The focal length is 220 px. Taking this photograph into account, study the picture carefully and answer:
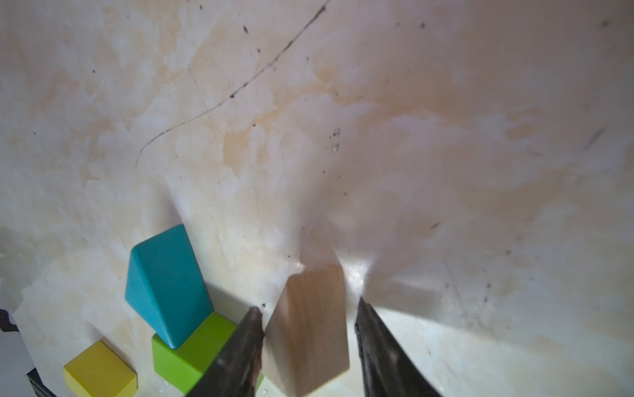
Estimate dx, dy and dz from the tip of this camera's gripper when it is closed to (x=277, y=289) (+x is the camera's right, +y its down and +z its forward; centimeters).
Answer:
(-1.8, 0.0, 2.7)

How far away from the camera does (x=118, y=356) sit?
0.23m

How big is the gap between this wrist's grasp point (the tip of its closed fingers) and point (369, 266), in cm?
3.3

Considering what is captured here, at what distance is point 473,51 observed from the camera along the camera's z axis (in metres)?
0.07

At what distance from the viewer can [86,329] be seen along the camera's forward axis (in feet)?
0.80

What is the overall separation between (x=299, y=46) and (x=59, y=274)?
32.5cm

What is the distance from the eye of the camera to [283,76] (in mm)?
91

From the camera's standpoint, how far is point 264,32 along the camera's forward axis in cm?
8.9

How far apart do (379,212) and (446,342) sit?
5.9 centimetres

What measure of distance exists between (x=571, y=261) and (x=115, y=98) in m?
0.22

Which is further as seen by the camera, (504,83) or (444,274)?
(444,274)

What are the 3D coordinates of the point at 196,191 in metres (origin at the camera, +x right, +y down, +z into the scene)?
(-0.064, 0.001, 0.126)

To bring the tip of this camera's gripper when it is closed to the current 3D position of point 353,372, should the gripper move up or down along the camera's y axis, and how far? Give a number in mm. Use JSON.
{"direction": "down", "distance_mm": 38}

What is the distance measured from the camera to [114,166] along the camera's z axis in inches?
5.83

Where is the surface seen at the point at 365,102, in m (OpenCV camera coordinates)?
(0.021, -0.030, 0.082)

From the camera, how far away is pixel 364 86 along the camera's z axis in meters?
0.08

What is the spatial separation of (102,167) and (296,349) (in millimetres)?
171

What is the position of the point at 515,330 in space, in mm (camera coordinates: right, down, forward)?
(77, 48, 82)

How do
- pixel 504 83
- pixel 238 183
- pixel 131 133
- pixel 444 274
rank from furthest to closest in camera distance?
pixel 131 133
pixel 238 183
pixel 444 274
pixel 504 83

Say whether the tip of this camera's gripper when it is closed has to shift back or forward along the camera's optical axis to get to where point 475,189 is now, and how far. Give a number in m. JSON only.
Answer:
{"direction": "back", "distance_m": 0.019}

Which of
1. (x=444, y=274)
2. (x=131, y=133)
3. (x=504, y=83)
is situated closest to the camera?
(x=504, y=83)

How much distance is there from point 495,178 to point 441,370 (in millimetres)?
81

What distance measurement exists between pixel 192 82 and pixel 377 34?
8.7cm

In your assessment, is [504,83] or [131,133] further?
[131,133]

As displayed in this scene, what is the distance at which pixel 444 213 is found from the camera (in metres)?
0.08

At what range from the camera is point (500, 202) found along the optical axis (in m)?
0.07
